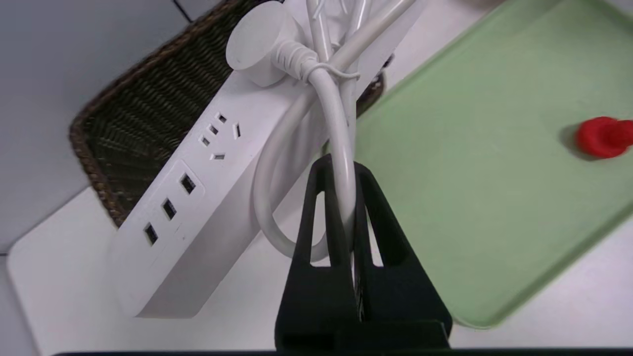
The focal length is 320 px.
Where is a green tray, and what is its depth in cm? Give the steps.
Location: (506, 203)
Edge pixels: (449, 47), (598, 240)
Span in pixels = sqrt((598 - 449)^2 + (240 - 47)^2) = 244 px
Physical span: about 27.3 cm
Depth = focal length * physical span / span in pixels = 320 * 27.3 / 244 = 35.8 cm
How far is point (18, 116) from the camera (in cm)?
31.6
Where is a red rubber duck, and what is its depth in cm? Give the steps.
Location: (605, 132)
Edge pixels: (604, 116), (604, 158)
Span in pixels = 158 - 116 = 42 px
Physical span: about 4.4 cm
Depth = focal length * physical span / span in pixels = 320 * 4.4 / 42 = 33.5 cm
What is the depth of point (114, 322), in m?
0.393
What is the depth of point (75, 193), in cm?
44.4
